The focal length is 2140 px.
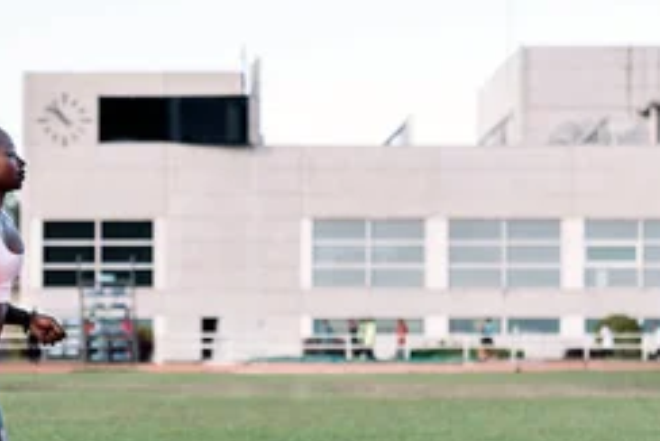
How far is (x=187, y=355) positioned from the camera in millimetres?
77803

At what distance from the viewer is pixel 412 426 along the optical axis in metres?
31.6

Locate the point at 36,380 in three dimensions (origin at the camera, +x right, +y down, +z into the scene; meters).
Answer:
(-7.23, 3.93, 52.41)

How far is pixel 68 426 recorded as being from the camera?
3069cm

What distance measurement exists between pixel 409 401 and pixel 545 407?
3325mm

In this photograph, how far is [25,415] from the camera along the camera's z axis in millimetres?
33986

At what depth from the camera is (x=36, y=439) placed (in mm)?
27228

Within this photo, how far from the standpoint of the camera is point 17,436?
2803 cm

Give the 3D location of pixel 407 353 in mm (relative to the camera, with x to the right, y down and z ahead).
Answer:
(2687, 4626, 74953)

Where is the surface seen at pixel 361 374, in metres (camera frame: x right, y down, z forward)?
(0.88, 4.35, 60.55)

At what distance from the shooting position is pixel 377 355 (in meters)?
76.6

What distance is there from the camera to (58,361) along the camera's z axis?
70.4 m

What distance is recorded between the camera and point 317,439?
2797cm
